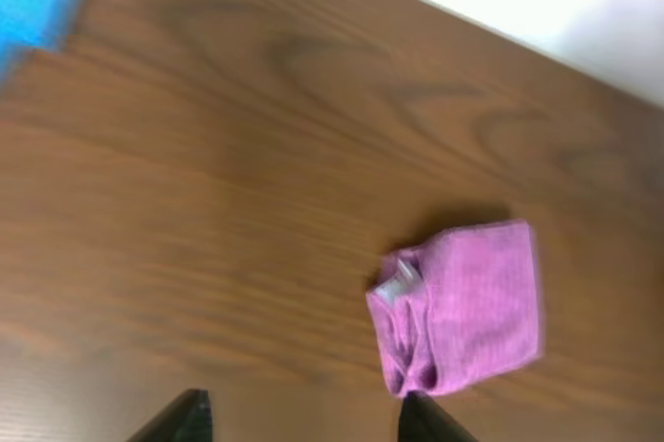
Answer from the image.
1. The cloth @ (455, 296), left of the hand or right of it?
right
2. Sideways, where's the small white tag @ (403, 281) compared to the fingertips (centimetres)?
8.0 centimetres right
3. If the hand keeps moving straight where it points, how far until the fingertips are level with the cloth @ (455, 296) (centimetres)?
24.4 centimetres
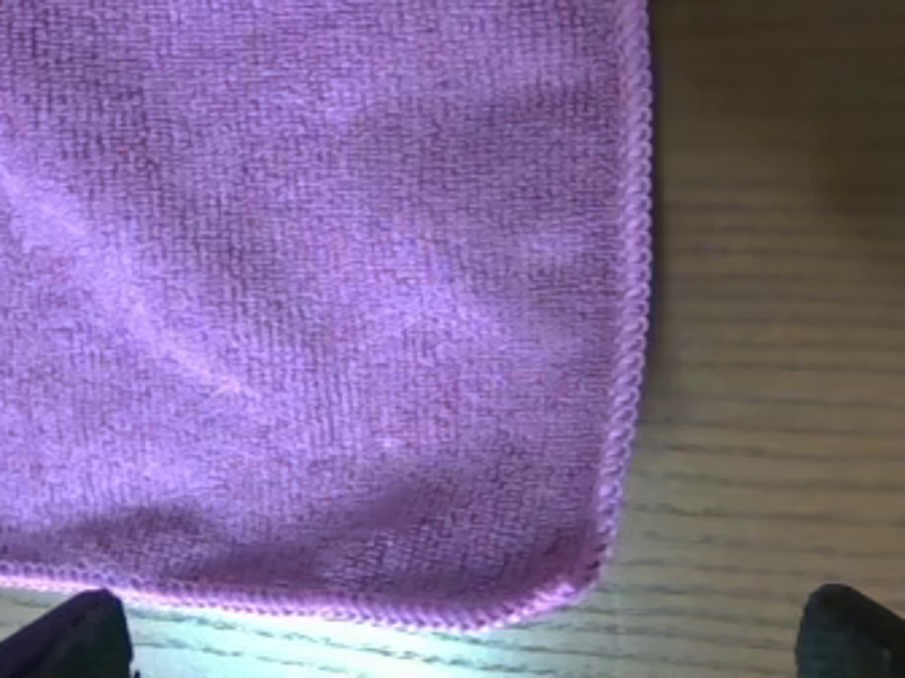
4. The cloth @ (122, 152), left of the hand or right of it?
left
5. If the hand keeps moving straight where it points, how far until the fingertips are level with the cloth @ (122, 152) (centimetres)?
7.9 centimetres
